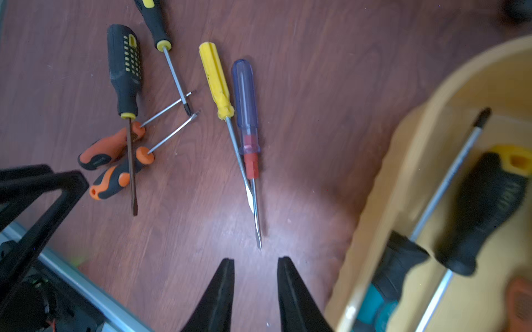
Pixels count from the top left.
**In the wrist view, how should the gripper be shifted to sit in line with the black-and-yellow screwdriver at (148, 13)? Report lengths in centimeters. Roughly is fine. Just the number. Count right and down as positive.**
-11, -13

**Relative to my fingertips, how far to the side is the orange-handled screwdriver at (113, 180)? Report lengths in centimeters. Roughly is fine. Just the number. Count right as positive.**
-16

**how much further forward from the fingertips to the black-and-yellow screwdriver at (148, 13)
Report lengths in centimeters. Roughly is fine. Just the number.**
17

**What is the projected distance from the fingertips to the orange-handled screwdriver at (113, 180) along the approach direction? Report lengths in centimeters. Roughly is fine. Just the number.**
11

